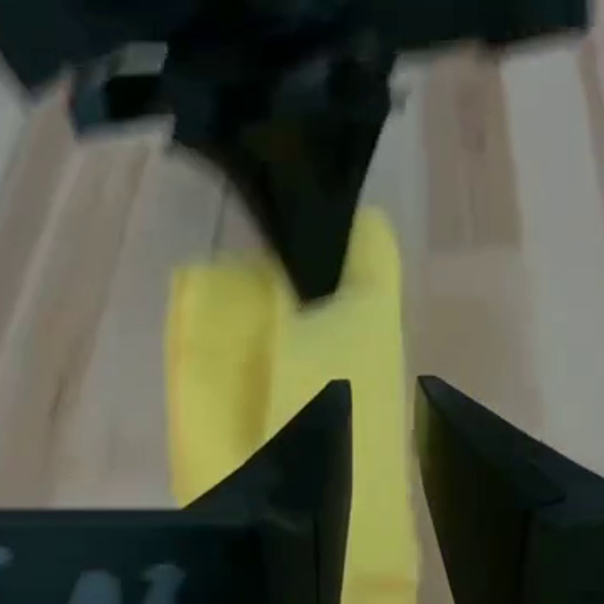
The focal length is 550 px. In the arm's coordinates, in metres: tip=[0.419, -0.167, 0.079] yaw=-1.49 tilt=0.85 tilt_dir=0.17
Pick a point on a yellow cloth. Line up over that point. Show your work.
Yellow cloth: pixel (255, 351)
Spot straight below the gripper: (387, 479)
Error right in the picture ~ -0.047 m
Error up in the picture ~ 0.049 m
Picture right, in the arm's axes = (cos(yaw), sin(yaw)) = (cos(-1.49), sin(-1.49)) = (0.081, -0.997)
Picture up, in the arm's axes = (-sin(yaw), cos(yaw)) = (0.997, 0.081)
Move = error right * picture right + error up * picture up = -0.047 * (0.081, -0.997) + 0.049 * (0.997, 0.081) = (0.045, 0.051) m
Goal = tip + move = (0.419, -0.167) + (0.045, 0.051) = (0.464, -0.116) m
Length of the move = sqrt(0.045**2 + 0.051**2) = 0.068 m
Already lined up (within 0.02 m)? 0.068 >= 0.02, so no
